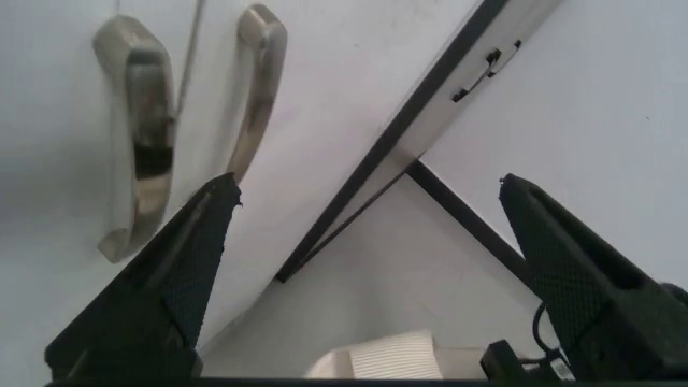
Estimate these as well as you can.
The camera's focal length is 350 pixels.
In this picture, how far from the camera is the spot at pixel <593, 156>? Close to 91.0 cm.
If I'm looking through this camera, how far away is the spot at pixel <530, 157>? About 98.9 cm from the camera.
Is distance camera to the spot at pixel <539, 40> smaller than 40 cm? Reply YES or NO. NO
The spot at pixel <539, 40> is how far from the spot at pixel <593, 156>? Close to 33.6 cm.
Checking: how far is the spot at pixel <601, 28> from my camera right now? Its depth is about 79.7 cm.
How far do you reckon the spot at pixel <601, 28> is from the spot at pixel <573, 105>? About 18.1 cm apart.
